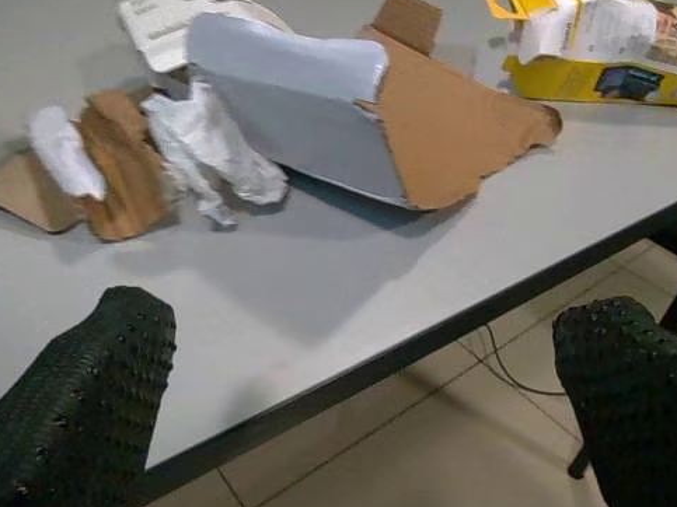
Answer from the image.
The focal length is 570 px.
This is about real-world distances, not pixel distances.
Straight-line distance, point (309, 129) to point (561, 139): eighteen centimetres.
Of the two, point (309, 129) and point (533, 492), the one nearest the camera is point (309, 129).
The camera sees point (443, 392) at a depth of one hundred two centimetres.
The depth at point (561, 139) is thirty-three centimetres.
